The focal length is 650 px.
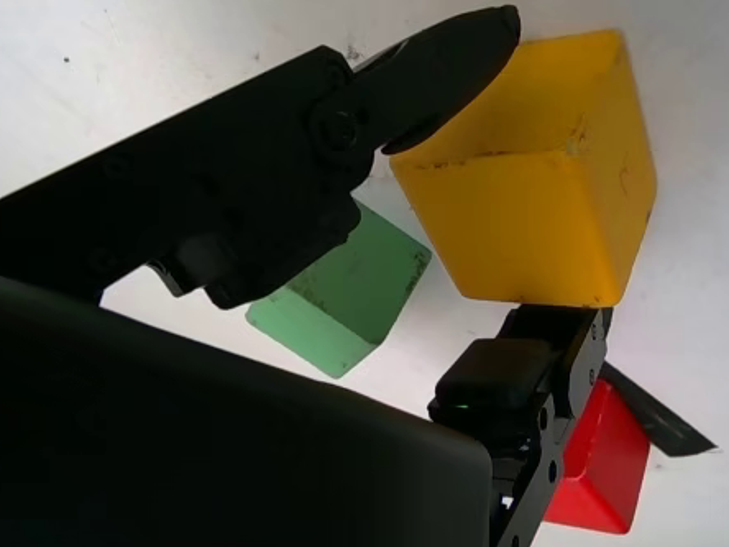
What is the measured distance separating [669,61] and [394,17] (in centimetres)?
7.3

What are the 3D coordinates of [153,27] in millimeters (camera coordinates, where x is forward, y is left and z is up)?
(224, 70, 82)

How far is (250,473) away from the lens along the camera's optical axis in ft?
0.208

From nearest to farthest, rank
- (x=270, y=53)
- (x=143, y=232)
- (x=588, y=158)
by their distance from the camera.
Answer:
(x=143, y=232), (x=588, y=158), (x=270, y=53)

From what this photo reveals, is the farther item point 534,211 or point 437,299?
point 437,299

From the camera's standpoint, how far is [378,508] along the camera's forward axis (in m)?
0.074

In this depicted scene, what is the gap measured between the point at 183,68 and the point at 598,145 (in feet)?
0.513

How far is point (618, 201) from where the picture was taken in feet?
0.471

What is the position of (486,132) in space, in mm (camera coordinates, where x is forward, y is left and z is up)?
(140, -27, 31)

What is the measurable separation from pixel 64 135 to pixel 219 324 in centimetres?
13.3

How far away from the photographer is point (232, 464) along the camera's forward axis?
62mm

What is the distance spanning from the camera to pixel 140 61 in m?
0.241

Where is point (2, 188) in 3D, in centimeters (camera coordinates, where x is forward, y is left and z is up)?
(38.6, 20.2, 4.8)

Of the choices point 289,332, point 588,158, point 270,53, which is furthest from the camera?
point 289,332

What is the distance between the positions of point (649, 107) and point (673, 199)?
0.032 meters

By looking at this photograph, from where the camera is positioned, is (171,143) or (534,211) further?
(534,211)

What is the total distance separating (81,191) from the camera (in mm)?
75

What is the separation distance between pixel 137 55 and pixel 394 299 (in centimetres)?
12.6

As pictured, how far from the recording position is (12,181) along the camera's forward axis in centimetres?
37.4

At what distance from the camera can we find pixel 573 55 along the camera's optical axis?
146mm

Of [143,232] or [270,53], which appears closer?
[143,232]

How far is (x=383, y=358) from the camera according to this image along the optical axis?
33.4 cm

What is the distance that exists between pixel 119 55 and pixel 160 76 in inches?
0.68
